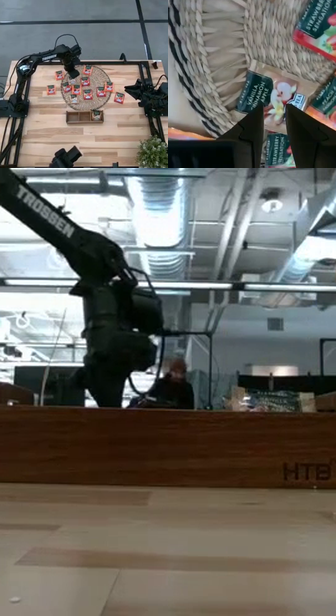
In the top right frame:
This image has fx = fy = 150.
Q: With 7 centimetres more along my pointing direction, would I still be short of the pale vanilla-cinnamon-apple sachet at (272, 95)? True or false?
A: False.
